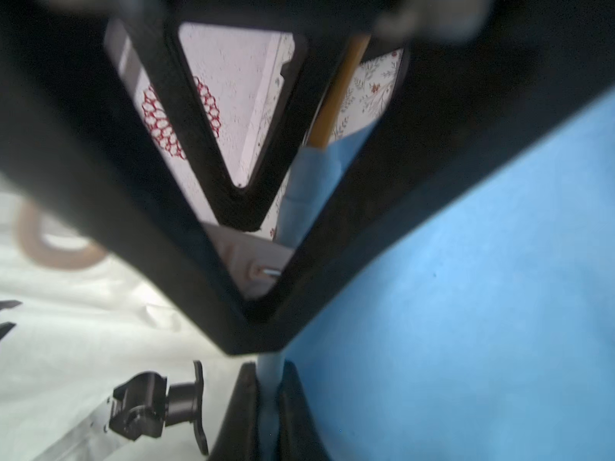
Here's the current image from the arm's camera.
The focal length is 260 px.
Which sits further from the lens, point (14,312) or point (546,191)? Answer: point (14,312)
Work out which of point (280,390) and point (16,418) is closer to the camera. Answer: point (280,390)
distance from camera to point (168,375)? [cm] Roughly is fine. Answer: 25
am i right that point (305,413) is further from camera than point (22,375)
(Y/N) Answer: N
